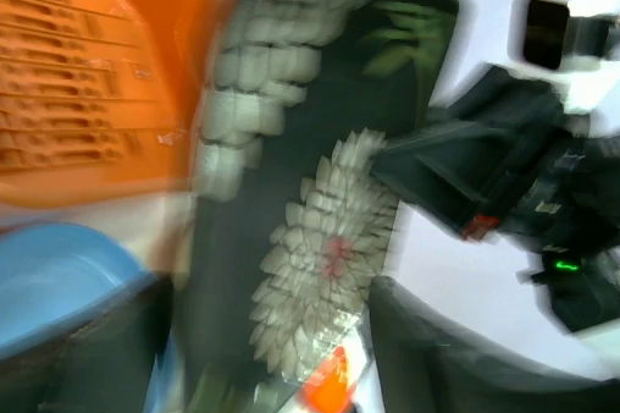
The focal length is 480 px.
In this image, how far are the gripper's fingertips from the blue plate located at (39,277), in millimeters?
303
